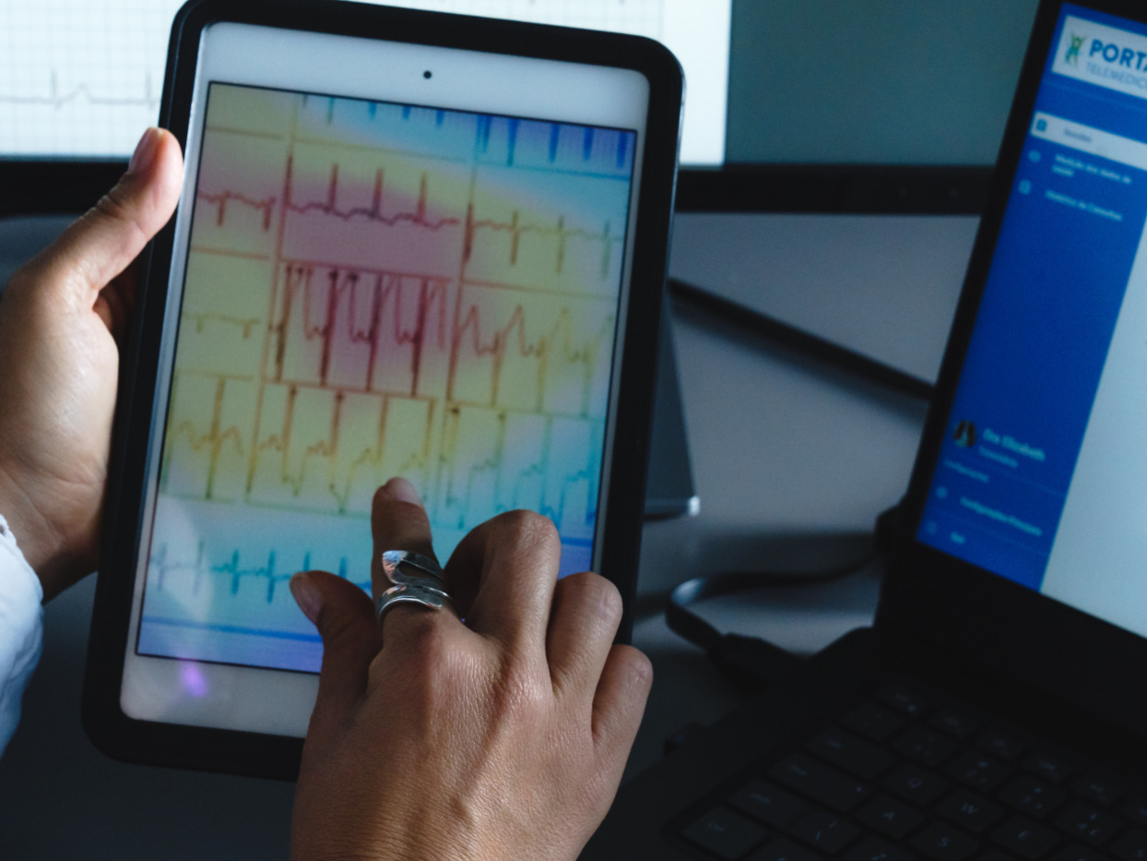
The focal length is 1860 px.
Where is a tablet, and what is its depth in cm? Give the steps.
Pixel: (372, 335)
Endpoints: (139, 759), (539, 30)
Span in pixels = sqrt((539 - 139)^2 + (759 - 30)^2) = 832 px
Physical span: about 23.0 cm
Depth = focal length * physical span / span in pixels = 1860 * 23.0 / 832 = 51.4 cm
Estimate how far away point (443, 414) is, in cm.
51.5
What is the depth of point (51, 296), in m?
0.530
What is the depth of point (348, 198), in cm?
51.5
